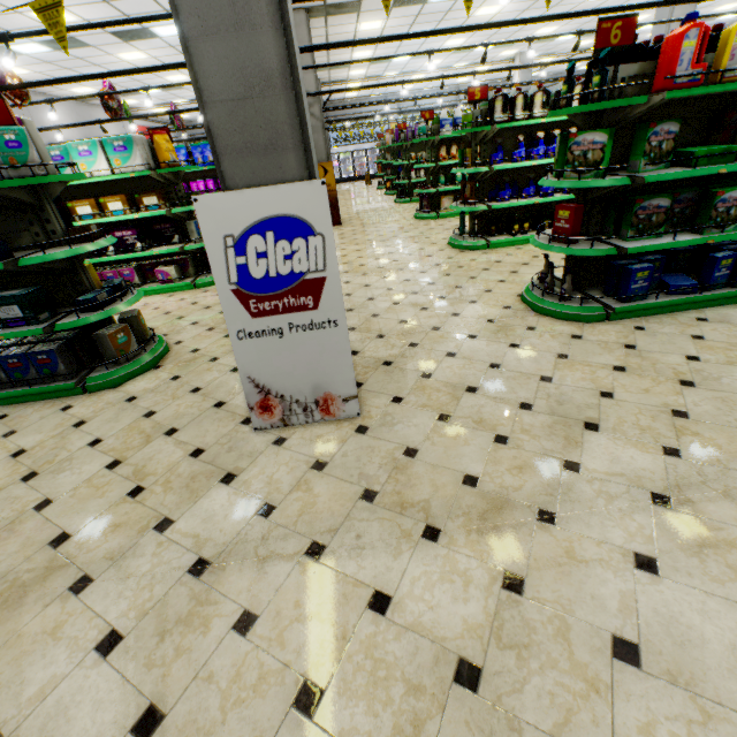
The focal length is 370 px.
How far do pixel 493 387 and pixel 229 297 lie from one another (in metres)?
2.16

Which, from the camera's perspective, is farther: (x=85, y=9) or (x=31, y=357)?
(x=85, y=9)

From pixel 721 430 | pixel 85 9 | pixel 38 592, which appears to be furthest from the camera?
pixel 85 9

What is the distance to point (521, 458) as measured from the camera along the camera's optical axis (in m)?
2.35

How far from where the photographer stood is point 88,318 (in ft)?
11.6

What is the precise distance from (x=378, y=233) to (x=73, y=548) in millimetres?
8669

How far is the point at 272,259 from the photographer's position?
249 centimetres

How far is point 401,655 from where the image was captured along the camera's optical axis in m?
1.52

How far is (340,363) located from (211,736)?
2016mm

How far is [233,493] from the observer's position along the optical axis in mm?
2379

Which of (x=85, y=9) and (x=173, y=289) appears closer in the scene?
(x=173, y=289)

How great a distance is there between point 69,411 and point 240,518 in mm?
2488

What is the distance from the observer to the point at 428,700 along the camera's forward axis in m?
1.38

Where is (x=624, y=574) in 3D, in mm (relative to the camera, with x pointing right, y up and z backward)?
(1174, -942, -1688)

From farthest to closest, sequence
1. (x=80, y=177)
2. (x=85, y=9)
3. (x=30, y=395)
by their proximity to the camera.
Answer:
(x=85, y=9) > (x=30, y=395) > (x=80, y=177)

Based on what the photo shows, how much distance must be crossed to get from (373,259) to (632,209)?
437 cm

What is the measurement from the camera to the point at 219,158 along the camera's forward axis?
2.58m

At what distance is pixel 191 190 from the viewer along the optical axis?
965 centimetres

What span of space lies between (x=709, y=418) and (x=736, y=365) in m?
0.87

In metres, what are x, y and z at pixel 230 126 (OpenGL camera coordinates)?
(-0.93, 1.64, -2.49)

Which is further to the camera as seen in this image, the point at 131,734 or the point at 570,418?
the point at 570,418

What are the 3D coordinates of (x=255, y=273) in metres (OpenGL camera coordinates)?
(-0.77, 0.65, -2.51)

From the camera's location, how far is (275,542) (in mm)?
2033
